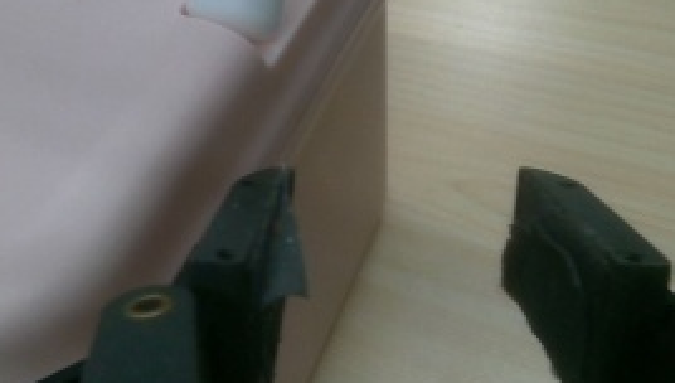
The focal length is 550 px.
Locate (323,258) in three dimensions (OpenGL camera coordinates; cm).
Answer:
(-0.5, -2.4, -19.5)

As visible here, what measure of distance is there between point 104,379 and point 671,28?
0.35 meters

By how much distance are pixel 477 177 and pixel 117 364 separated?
225mm

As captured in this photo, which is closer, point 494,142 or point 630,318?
point 630,318

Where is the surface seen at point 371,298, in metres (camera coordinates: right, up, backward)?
(0.015, -0.045, -0.233)

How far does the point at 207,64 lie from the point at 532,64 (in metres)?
0.23

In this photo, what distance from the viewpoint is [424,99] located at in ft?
0.96

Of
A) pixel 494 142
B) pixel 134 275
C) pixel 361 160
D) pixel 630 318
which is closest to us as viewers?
pixel 630 318

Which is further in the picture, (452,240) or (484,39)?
(484,39)

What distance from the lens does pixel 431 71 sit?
305 millimetres

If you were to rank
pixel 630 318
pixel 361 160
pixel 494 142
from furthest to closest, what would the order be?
pixel 494 142
pixel 361 160
pixel 630 318

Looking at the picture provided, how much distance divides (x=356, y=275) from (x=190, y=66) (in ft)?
0.46

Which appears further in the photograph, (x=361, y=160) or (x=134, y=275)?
(x=361, y=160)

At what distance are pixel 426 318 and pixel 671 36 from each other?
22.3cm

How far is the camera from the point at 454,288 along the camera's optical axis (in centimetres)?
23.2

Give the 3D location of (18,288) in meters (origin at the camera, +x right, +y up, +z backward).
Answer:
(-0.054, -0.016, -0.094)

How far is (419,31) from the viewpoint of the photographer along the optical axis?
325mm

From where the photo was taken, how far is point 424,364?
21.6cm

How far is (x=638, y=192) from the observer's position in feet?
0.81

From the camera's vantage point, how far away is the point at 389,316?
228 millimetres

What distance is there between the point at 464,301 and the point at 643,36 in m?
0.20

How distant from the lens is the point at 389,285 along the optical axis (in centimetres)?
23.5

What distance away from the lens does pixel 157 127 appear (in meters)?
0.11
